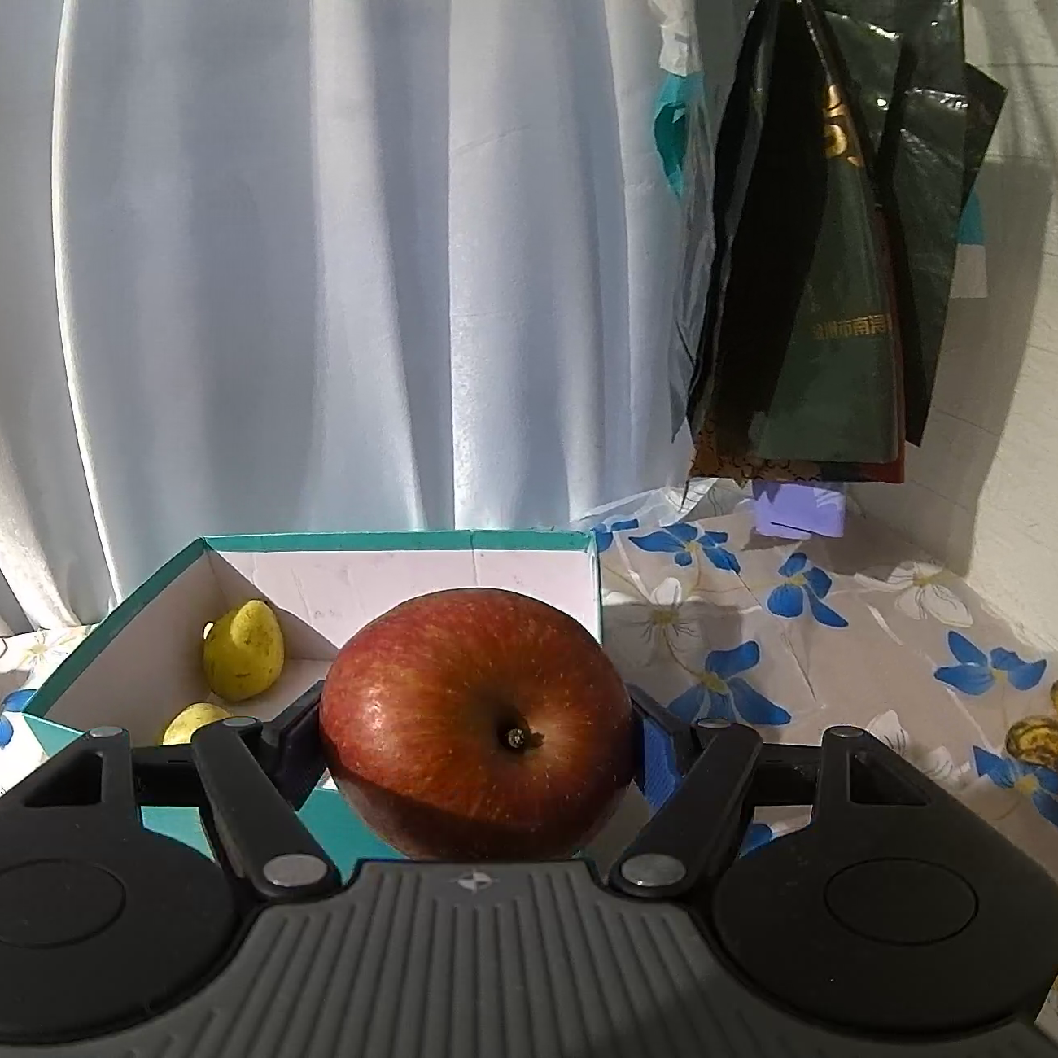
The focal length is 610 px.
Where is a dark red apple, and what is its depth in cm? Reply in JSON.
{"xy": [477, 721], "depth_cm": 9.9}
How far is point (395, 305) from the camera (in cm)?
48.7
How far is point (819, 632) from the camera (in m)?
0.411
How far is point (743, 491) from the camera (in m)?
0.615
